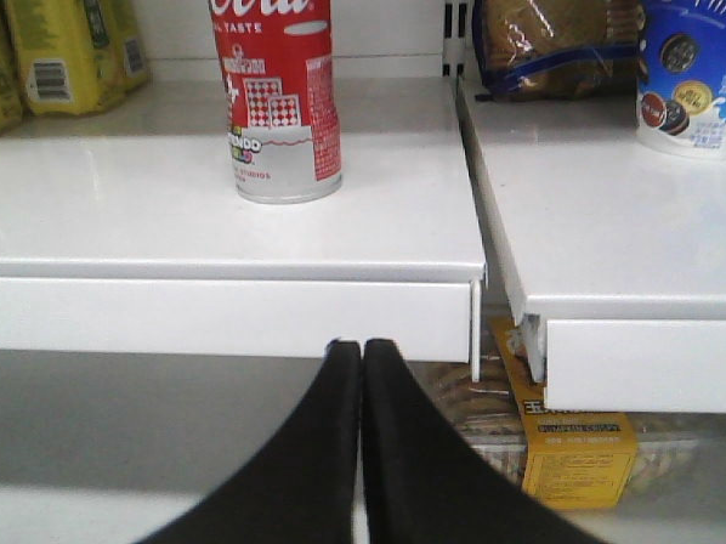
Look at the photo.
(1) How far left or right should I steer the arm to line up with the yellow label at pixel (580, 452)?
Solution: That's 15.3cm right.
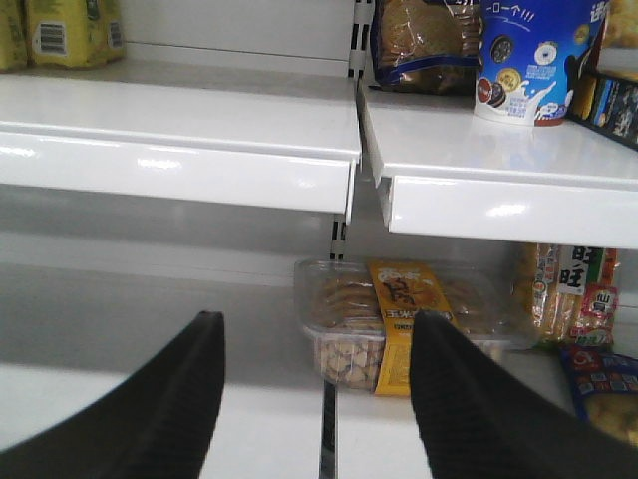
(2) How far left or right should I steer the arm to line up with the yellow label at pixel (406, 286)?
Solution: That's 10.0cm right.
